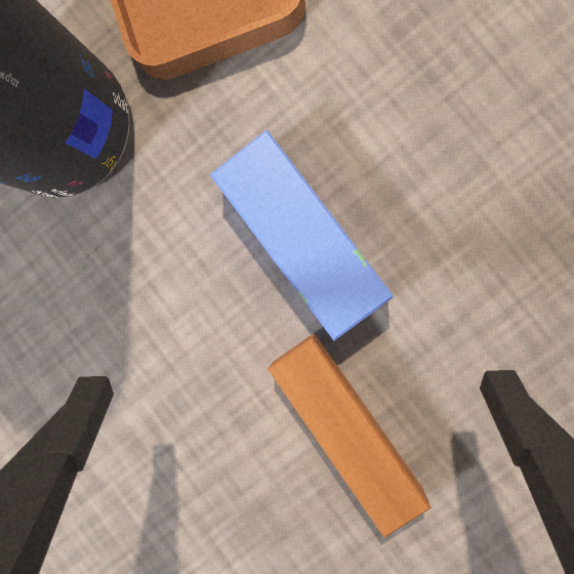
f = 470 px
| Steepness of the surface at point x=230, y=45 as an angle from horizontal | 90 degrees |
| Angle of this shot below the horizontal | 84 degrees |
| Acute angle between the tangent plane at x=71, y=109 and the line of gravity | 0 degrees |
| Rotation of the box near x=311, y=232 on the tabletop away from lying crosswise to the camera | 53 degrees |
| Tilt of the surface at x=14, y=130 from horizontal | 90 degrees |
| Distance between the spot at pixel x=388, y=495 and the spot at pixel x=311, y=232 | 3.4 in |
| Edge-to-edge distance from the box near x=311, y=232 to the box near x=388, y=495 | 0.2 in |
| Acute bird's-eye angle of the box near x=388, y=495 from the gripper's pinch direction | 56 degrees |
